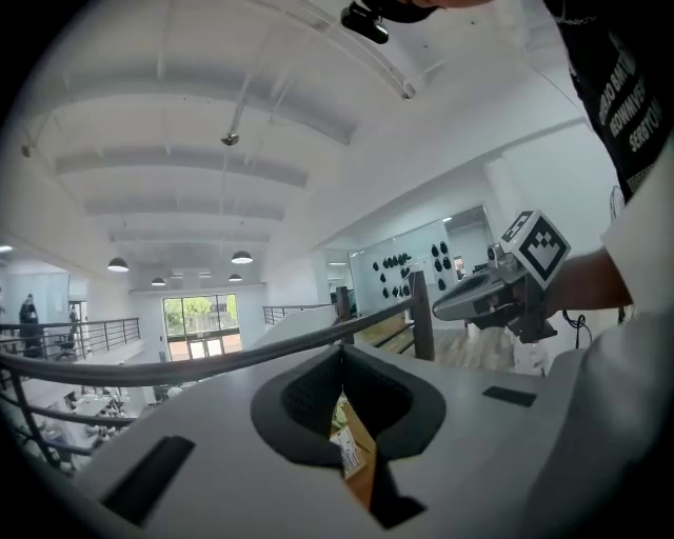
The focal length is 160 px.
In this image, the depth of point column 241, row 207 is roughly 3.6 meters.
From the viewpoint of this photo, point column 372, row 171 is 2.0 meters away.
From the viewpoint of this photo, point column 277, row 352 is 0.6 meters away.
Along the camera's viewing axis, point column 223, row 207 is 3.3 meters out.
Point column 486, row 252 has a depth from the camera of 4.4 meters.
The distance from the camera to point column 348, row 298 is 2.7 meters.
